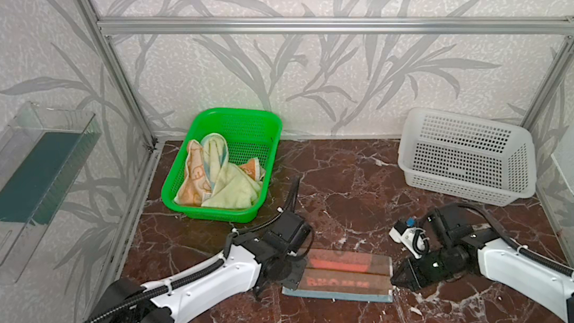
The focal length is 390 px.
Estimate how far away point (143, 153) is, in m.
1.262
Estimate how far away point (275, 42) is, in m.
1.031
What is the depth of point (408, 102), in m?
1.190
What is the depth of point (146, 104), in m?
1.165
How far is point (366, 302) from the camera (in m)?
0.906
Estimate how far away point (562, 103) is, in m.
1.086
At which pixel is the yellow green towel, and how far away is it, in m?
(232, 186), 1.038 m
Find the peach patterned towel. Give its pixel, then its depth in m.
(195, 187), 1.034 m
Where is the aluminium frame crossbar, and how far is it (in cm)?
(314, 25), 96.7 cm
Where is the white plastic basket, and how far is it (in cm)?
(491, 162), 117.5 cm
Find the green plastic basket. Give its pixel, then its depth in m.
(222, 169), 1.066 m
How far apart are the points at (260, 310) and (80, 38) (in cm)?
77.2
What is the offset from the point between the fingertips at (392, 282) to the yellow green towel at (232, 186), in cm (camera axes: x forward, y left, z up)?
16.8, 39.6, 20.7
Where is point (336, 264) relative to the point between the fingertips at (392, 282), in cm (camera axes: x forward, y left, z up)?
6.7, 12.2, 2.3
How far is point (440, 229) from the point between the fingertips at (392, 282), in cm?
19.0
